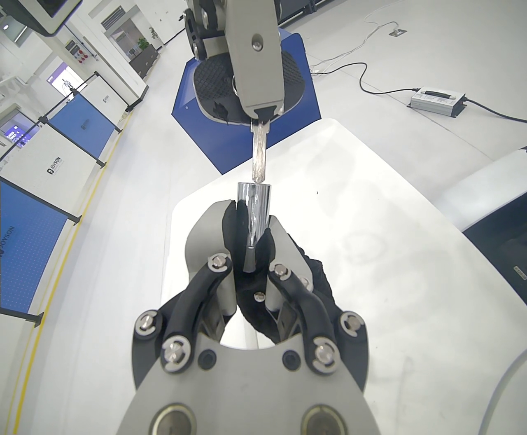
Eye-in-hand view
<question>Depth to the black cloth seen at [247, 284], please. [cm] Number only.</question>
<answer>11.0</answer>
